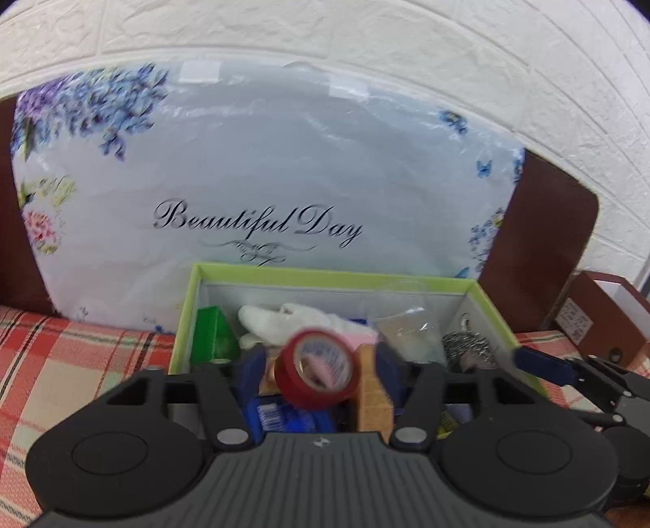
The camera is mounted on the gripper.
- If you measured straight from the white glove at pixel (x=284, y=321) to the steel scourer at pixel (x=467, y=345) with a ruler, what would you get, in cm? Roughly is fine.
- roughly 18 centimeters
- In this image, is the green box at pixel (x=185, y=321) over 30 centimeters away from the camera?
- No.
- Taking the blurred red tape roll at pixel (x=316, y=374) as the closer one, how much farther is the floral pillow at pixel (x=284, y=170), in cm? Roughly is fine.
- Close to 7 centimeters.
